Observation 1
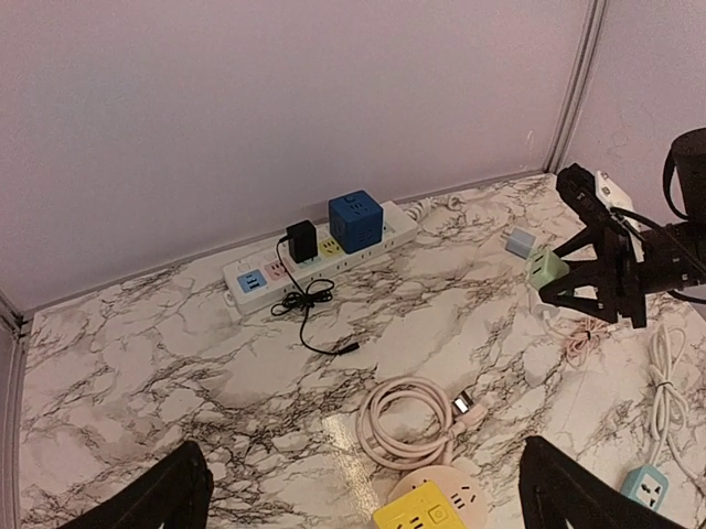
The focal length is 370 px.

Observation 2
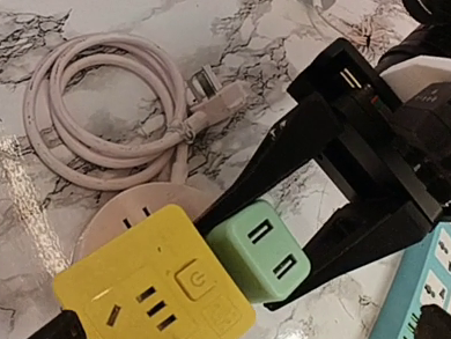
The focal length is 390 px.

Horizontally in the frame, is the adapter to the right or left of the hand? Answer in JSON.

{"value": "left"}

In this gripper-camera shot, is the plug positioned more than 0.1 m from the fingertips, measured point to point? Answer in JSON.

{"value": false}

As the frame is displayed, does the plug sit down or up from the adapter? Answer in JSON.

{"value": "up"}

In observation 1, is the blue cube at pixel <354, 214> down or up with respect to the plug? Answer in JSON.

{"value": "up"}

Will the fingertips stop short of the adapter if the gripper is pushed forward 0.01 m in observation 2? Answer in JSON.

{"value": true}

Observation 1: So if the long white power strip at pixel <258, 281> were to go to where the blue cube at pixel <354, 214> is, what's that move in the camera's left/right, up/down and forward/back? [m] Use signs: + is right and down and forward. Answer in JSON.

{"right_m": 0.130, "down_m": -0.091, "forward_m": 0.006}

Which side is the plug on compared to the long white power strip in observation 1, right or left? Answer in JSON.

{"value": "right"}

